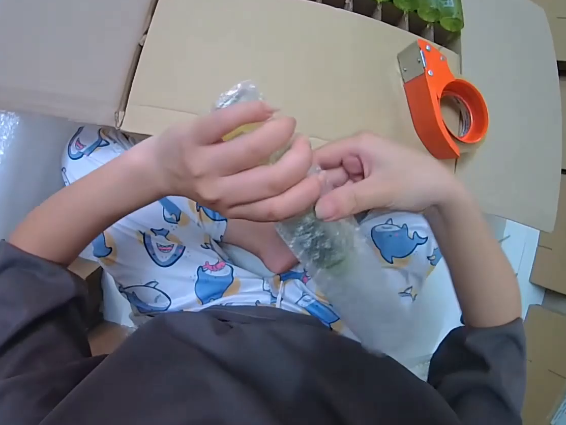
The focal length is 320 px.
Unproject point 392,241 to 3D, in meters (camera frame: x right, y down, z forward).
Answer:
(0.175, 0.045, 0.474)

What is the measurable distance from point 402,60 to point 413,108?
0.06 metres

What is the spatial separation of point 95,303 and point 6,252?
380 mm

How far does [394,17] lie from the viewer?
0.40 meters

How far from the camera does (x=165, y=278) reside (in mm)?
419

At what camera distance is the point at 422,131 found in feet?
1.25

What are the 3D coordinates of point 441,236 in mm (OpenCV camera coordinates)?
(141, 20, 253)

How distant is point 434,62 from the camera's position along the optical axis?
0.32 m

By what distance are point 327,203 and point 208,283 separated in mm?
304

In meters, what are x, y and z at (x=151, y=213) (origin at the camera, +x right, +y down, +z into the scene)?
(-0.180, 0.002, 0.405)

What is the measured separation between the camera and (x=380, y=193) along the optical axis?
8.13 inches

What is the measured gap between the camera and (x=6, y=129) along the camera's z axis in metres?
0.26

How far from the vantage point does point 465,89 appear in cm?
33.1

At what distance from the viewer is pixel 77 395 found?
15.8 centimetres

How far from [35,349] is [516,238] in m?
0.92

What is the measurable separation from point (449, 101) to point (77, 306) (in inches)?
20.64

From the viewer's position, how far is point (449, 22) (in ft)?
1.20
